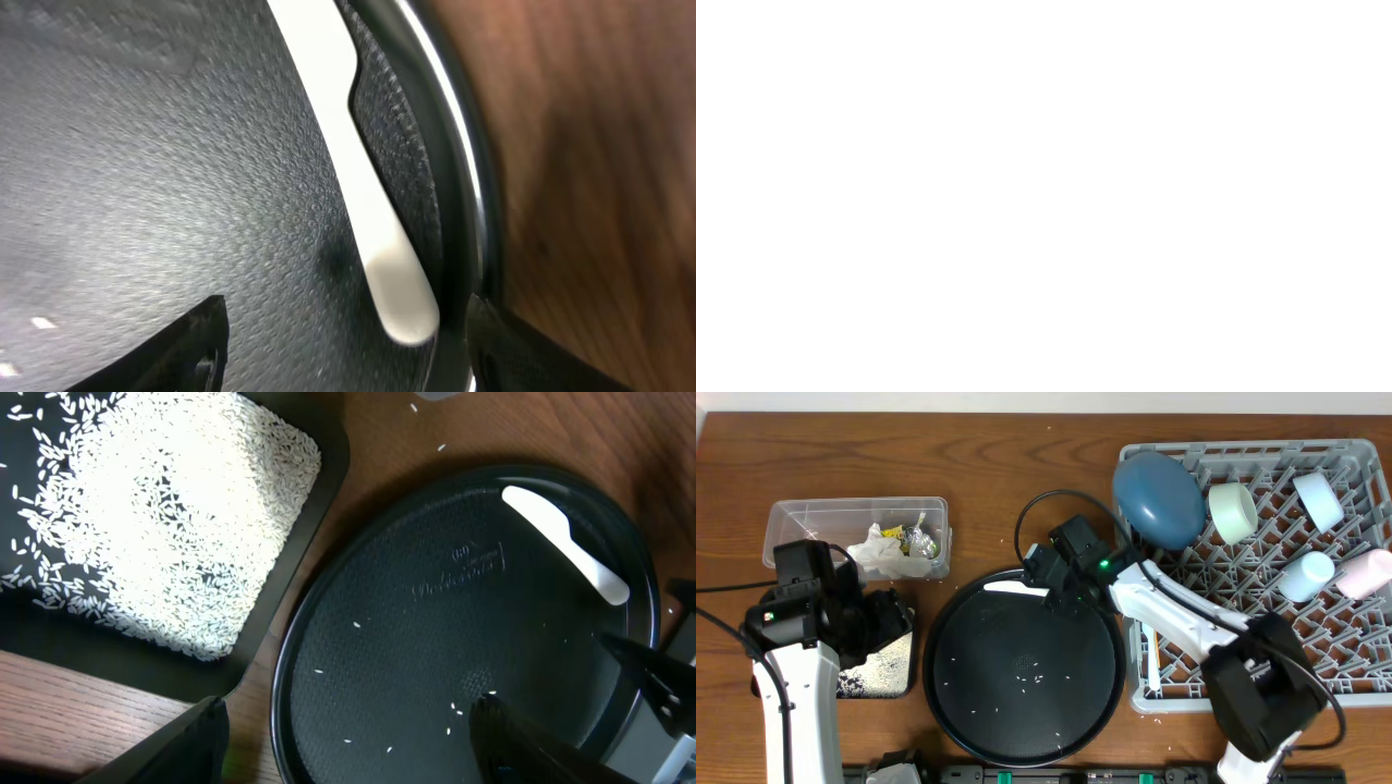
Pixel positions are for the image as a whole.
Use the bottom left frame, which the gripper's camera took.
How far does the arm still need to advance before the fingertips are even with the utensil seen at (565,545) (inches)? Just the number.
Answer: 8.3
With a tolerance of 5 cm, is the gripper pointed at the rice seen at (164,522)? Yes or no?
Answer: no
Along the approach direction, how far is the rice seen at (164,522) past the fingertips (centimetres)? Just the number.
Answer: 13.7
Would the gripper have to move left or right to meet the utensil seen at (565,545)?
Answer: right
